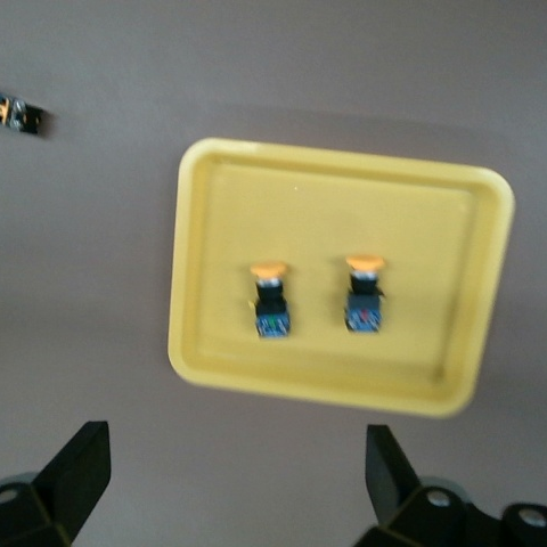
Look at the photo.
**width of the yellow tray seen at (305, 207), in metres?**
That'd be about 0.332 metres.

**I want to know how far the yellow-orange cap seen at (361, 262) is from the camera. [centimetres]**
Roughly 46.2 centimetres from the viewpoint.

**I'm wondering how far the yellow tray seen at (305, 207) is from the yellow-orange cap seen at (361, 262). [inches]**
It comes to 3.3 inches.

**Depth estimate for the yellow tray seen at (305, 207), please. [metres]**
About 0.472 metres from the camera.

